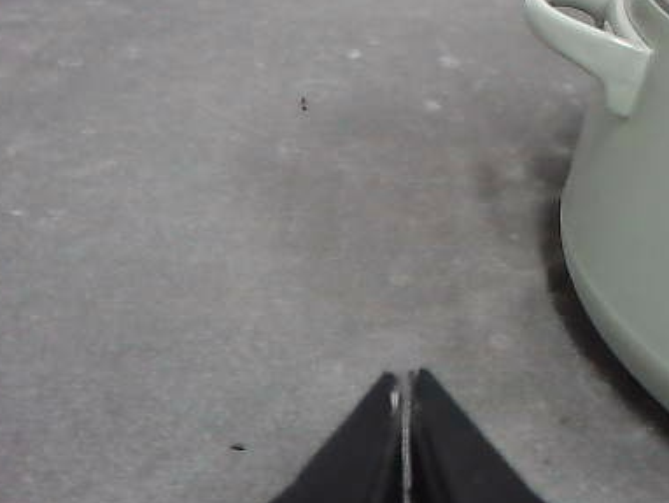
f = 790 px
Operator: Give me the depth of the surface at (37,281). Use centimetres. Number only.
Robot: 33.1
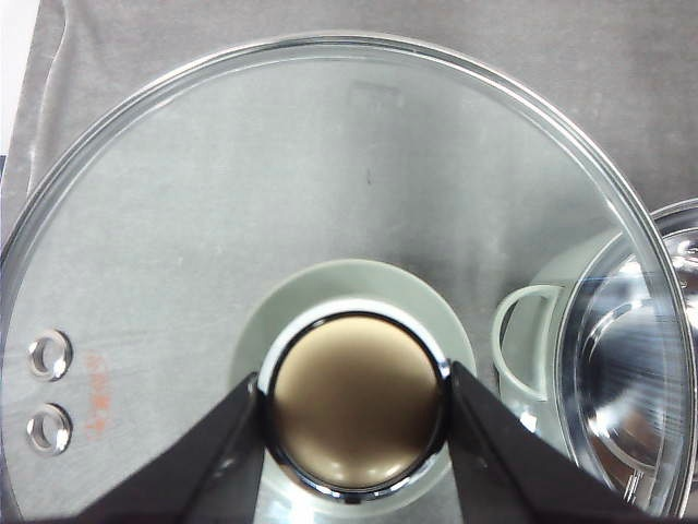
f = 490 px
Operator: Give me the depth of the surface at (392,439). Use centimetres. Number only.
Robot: 11.0
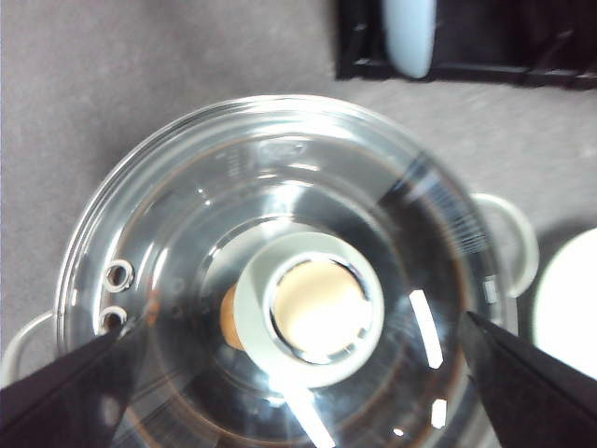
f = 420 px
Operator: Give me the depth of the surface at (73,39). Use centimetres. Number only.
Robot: 38.6
